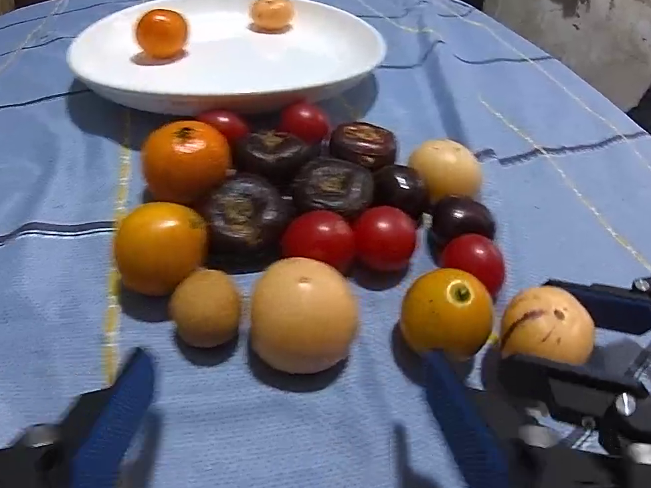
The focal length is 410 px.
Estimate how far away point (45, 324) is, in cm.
15.1
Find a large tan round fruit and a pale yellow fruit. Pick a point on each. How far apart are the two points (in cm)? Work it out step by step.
Large tan round fruit: pixel (302, 315), depth: about 13.0 cm
Pale yellow fruit: pixel (206, 303), depth: about 14.0 cm
Gap across the image: about 3.3 cm
Depth gap = 14.0 - 13.0 = 1.0 cm
Total distance = sqrt(gap across the image^2 + depth gap^2) = sqrt(3.3^2 + 1.0^2) = 3.4 cm
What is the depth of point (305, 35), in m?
0.366
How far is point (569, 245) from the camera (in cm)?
20.5
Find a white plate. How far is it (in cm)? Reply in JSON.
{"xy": [239, 67], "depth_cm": 30.7}
